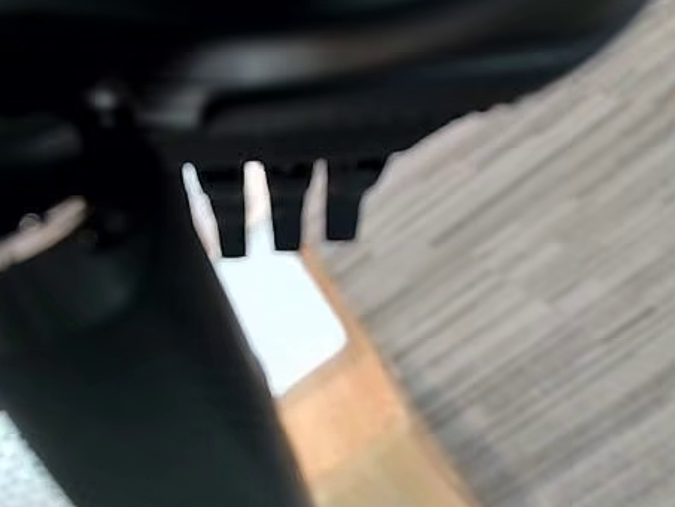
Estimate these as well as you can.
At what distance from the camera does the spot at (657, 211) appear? 70.4 cm
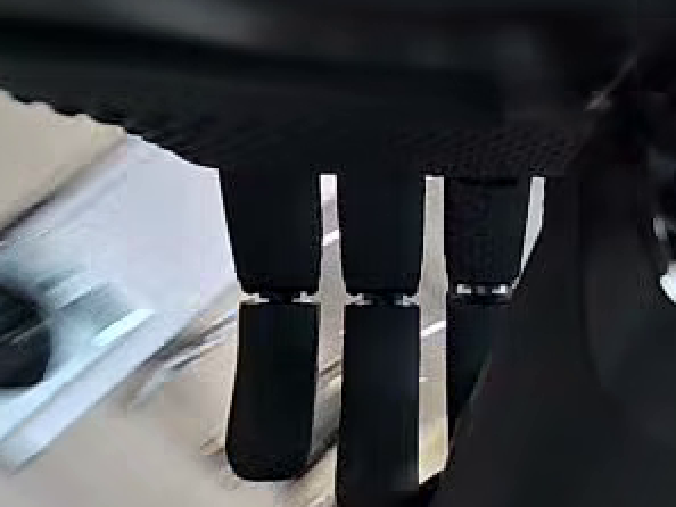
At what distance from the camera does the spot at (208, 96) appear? 7.5 cm
